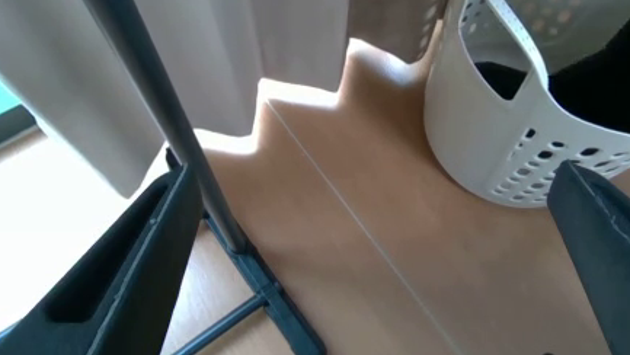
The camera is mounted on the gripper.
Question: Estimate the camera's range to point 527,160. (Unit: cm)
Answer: around 57.8 centimeters

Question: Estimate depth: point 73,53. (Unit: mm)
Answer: around 521 millimeters

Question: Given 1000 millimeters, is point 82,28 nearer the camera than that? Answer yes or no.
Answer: yes

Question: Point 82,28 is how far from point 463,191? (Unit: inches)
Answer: around 23.2 inches

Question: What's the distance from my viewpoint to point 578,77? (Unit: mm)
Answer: around 624 millimeters

